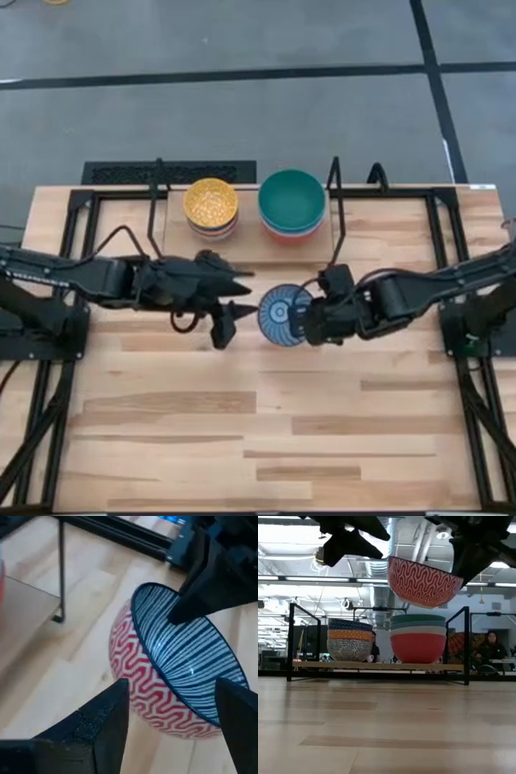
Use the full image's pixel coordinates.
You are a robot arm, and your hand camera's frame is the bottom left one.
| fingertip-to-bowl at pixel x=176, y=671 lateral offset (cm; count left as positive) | -1.4 |
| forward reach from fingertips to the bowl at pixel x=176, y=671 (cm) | 11.5 |
